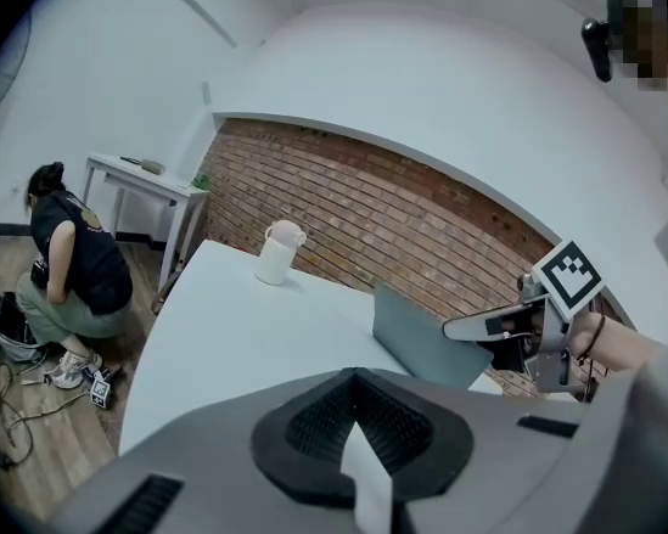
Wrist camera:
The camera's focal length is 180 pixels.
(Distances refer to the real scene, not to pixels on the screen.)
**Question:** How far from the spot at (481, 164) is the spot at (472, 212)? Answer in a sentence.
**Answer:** The real-world distance between the spot at (472, 212) and the spot at (481, 164) is approximately 23 centimeters.

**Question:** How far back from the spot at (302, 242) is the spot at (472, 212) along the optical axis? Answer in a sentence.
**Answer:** The spot at (472, 212) sits deeper in the scene than the spot at (302, 242), by 35 centimeters.

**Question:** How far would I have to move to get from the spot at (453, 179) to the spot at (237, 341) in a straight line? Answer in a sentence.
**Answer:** The distance from the spot at (453, 179) to the spot at (237, 341) is 105 centimeters.

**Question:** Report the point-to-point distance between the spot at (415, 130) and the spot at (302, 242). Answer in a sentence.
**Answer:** The segment joining the spot at (415, 130) and the spot at (302, 242) has a length of 81 centimeters.

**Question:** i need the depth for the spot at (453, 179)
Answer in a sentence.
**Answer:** The spot at (453, 179) lies at roughly 77 centimeters from the camera.

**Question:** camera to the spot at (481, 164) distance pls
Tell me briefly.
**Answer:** The spot at (481, 164) sits 61 centimeters from the camera.

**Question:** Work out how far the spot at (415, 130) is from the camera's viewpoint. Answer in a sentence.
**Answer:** The estimated depth of the spot at (415, 130) from the camera is 71 centimeters.

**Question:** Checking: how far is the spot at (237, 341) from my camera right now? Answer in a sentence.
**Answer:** The distance between the lens and the spot at (237, 341) is 20 centimeters.

